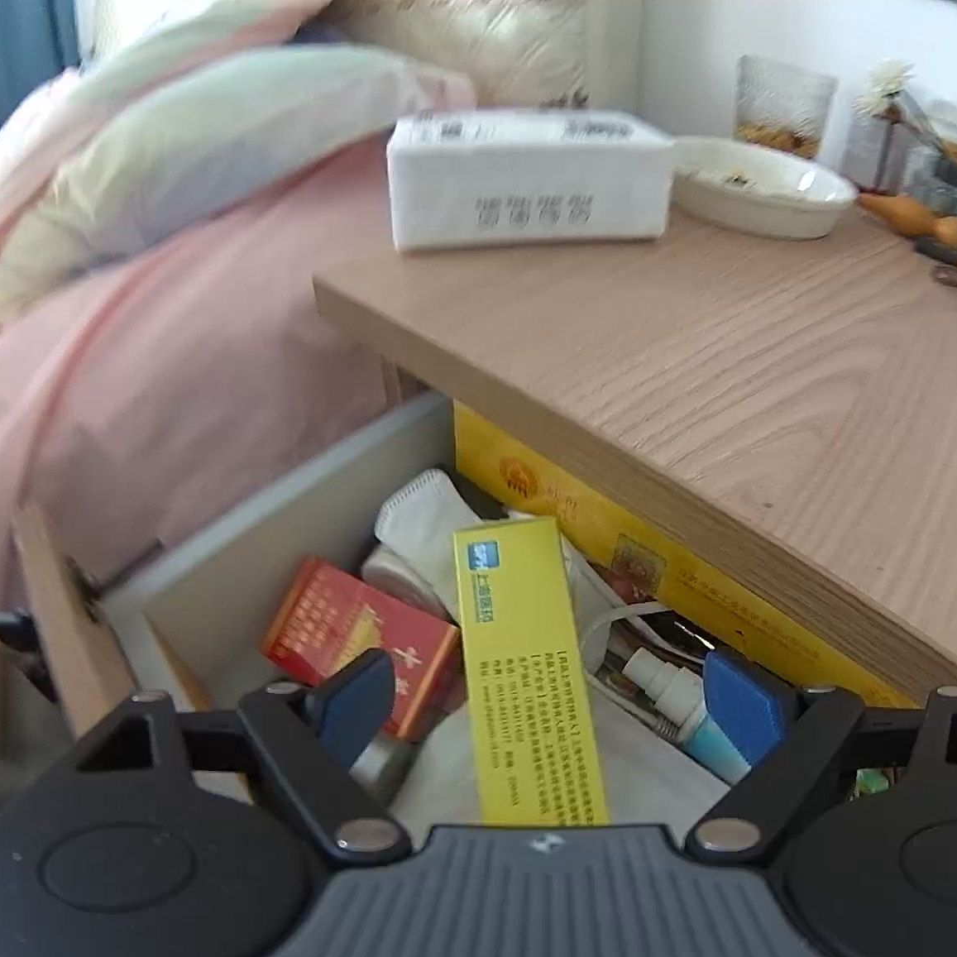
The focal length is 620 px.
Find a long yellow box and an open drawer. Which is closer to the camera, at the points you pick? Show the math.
Long yellow box: at (523, 662), depth ≈ 20.5 cm
Open drawer: at (242, 571), depth ≈ 25.8 cm
Compare the depths: 20.5 < 25.8
Closer: long yellow box
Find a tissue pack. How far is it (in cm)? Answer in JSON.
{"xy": [532, 182], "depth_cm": 25.6}
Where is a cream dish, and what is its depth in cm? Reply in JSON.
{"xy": [762, 194], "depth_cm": 28.9}
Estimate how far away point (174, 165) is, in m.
0.315
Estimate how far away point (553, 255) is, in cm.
27.5
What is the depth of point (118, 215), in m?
0.315
